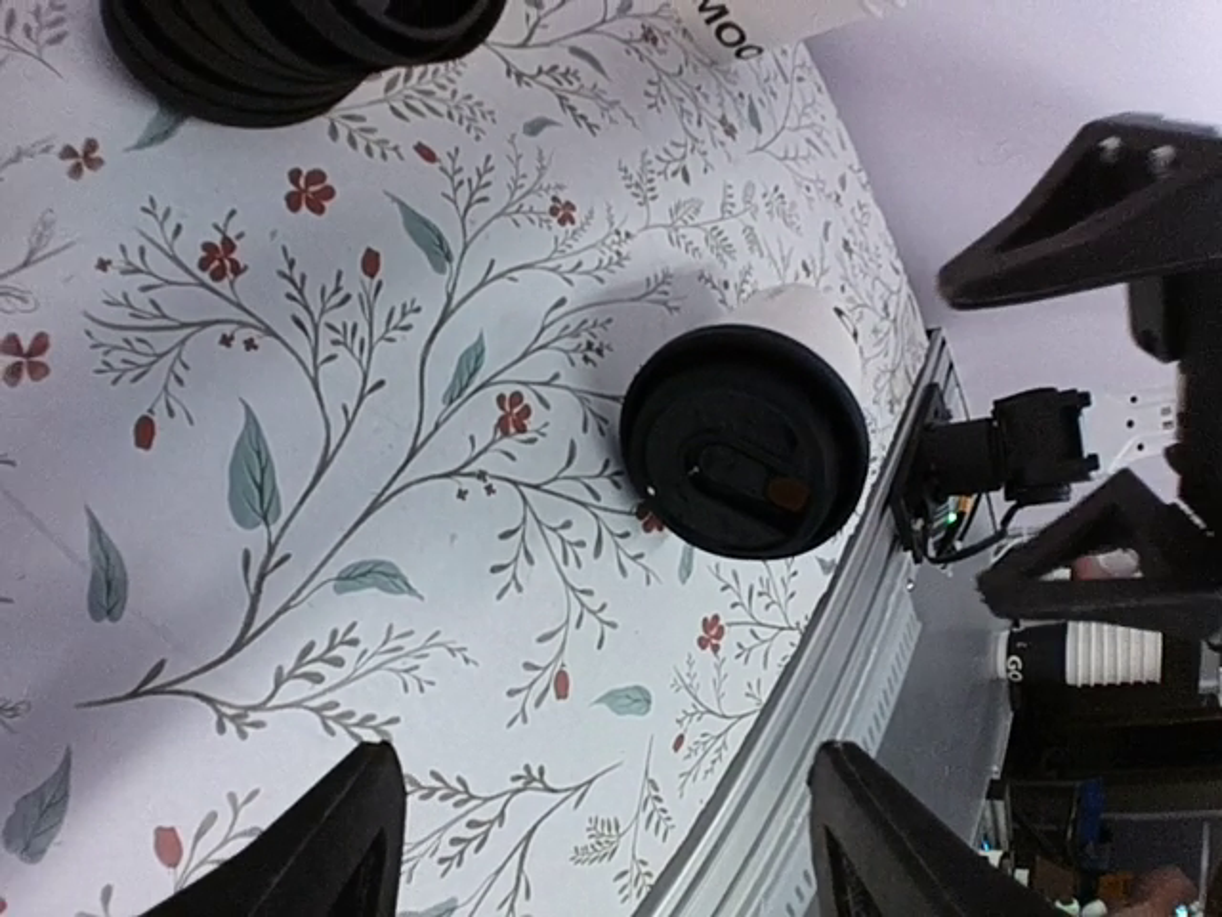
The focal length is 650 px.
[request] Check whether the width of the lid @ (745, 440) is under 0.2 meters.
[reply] Yes.
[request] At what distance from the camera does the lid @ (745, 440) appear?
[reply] Approximately 20.7 centimeters.
